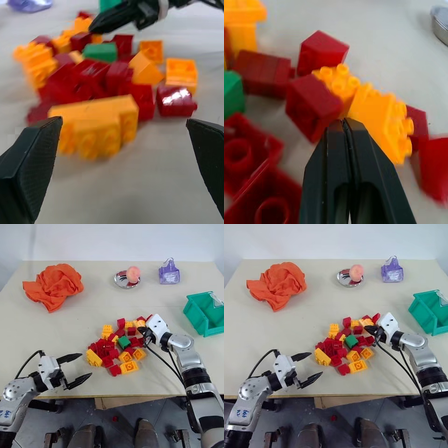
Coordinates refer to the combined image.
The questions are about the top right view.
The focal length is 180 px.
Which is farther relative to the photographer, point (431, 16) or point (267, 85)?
point (431, 16)

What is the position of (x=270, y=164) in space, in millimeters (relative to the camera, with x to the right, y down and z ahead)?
(-33, 27, 93)

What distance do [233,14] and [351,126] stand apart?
120 millimetres

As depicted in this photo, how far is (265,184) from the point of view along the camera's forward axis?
3.65 inches

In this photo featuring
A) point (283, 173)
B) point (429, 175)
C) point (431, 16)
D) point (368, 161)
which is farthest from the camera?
point (431, 16)

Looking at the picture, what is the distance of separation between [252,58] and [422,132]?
0.144m

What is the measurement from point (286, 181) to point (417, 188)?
0.328 feet

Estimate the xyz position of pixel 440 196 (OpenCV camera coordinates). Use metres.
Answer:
(0.071, 0.057, 0.124)

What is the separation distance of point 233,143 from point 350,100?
7.9cm

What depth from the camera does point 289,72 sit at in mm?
145

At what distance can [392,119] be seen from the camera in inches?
4.76

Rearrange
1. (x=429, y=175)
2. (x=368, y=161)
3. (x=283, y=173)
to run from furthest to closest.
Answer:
(x=429, y=175), (x=283, y=173), (x=368, y=161)

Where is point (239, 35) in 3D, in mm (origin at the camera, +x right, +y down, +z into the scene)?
(-74, -59, 140)

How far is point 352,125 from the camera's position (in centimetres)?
8.3

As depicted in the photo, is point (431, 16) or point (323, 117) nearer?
point (323, 117)

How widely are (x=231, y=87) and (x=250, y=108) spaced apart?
0.032m

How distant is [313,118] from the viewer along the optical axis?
111mm

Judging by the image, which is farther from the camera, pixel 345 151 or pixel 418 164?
pixel 418 164

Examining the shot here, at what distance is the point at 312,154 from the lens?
0.069 meters

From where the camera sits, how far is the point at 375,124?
11.7 cm

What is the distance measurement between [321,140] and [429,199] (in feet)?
0.355

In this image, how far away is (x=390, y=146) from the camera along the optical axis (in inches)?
4.45

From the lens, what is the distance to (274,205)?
0.086 m
